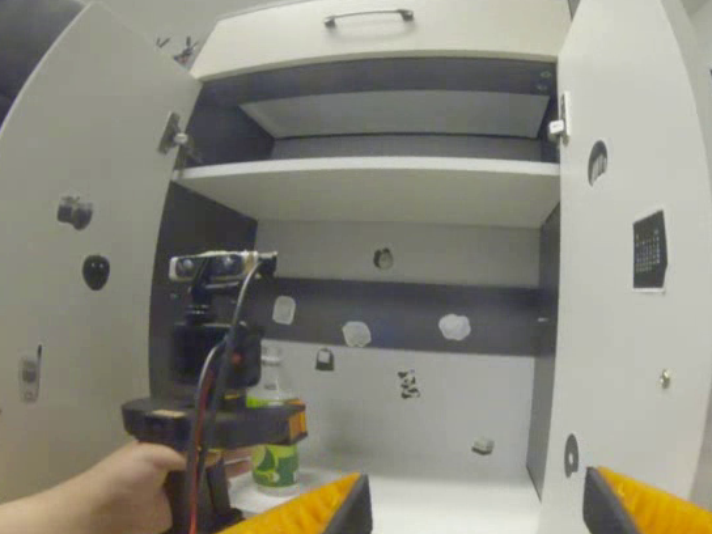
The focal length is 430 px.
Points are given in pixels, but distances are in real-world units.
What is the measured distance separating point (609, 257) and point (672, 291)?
0.094m

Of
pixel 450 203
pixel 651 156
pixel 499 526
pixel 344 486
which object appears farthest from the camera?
pixel 450 203

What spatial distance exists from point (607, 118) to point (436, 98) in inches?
14.35

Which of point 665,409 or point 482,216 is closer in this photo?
point 665,409

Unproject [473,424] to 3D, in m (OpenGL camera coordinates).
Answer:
(0.182, -0.293, -0.621)

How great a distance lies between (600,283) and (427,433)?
0.496m

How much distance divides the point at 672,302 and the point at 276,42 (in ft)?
1.882

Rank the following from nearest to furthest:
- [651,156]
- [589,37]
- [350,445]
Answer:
[651,156] < [589,37] < [350,445]

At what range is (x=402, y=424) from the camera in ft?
2.133

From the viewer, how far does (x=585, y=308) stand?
280mm

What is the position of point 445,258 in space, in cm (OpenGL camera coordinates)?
(14.4, 1.6, -66.7)

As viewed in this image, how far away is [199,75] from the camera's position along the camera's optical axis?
51.3cm

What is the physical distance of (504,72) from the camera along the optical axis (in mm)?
457

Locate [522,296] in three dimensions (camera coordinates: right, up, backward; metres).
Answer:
(0.263, -0.052, -0.625)

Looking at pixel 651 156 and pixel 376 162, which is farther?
pixel 376 162

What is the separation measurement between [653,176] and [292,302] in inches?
24.28

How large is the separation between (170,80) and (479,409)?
0.713 meters

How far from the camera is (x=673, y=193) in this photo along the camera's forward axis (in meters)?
0.148

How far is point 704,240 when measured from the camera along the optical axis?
0.120 meters

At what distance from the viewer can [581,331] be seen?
0.943ft

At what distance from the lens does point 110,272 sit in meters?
0.407

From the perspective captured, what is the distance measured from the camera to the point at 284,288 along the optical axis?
722 mm

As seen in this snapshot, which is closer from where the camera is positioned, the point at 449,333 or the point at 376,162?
the point at 376,162
